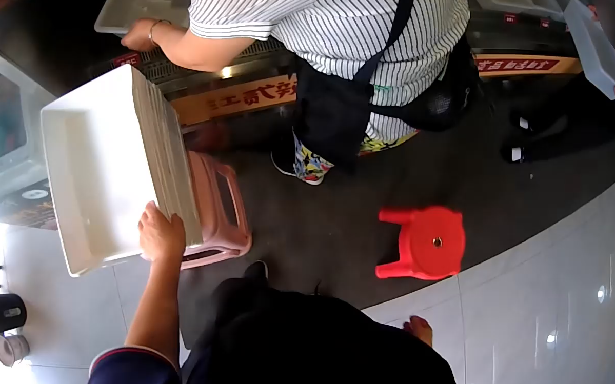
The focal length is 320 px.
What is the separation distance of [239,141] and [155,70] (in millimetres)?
764

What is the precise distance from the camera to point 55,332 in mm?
1224

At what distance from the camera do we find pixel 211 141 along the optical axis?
48.12 inches

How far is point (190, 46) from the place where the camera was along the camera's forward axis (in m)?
0.42

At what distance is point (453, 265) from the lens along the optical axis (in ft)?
3.81

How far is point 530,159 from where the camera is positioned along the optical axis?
5.733ft

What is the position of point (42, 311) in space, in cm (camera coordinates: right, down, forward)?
(-147.3, 71.4, 123.2)

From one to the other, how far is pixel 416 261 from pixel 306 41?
0.99 m

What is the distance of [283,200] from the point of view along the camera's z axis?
1.42 m

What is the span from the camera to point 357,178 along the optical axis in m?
1.36

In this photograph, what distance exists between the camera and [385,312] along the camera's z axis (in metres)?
1.38

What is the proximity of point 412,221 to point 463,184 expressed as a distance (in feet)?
2.55

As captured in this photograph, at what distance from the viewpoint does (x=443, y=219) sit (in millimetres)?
1183

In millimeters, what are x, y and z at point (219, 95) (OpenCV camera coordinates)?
(-255, -289, 879)

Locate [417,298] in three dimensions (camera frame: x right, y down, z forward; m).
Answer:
(0.556, 0.507, 1.416)

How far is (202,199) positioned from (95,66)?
1.725ft
